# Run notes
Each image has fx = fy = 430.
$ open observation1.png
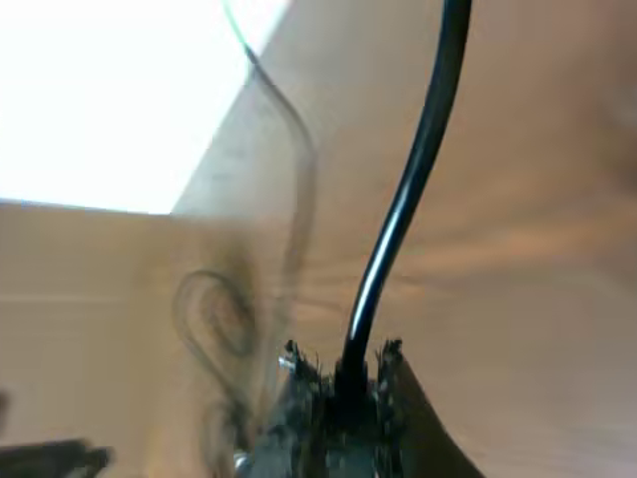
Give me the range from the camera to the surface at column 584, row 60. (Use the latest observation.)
15.6 centimetres
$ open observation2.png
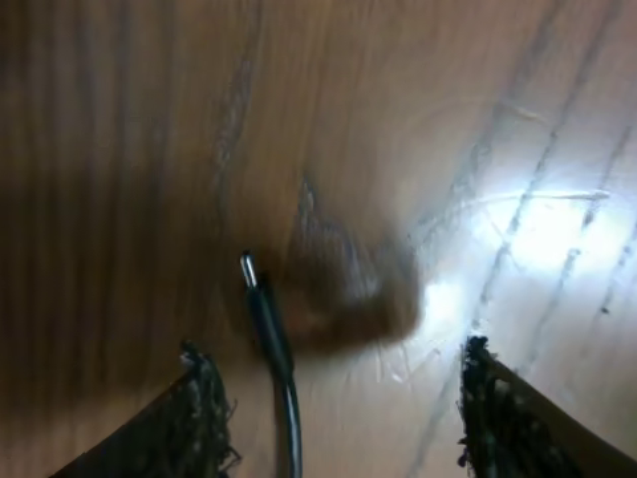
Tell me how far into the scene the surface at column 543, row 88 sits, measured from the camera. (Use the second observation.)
10.1 centimetres
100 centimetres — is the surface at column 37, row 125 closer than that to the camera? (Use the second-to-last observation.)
Yes
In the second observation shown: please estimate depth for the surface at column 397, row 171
10.3 centimetres
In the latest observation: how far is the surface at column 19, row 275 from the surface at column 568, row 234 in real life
13.6 centimetres
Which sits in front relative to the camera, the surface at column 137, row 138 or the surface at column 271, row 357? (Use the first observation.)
The surface at column 271, row 357
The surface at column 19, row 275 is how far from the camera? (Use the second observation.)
10.1 centimetres
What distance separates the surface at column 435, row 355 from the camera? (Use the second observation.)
11.6 centimetres
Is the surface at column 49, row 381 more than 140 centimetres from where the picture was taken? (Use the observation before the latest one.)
No
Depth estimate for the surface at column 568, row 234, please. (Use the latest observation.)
11.1 centimetres
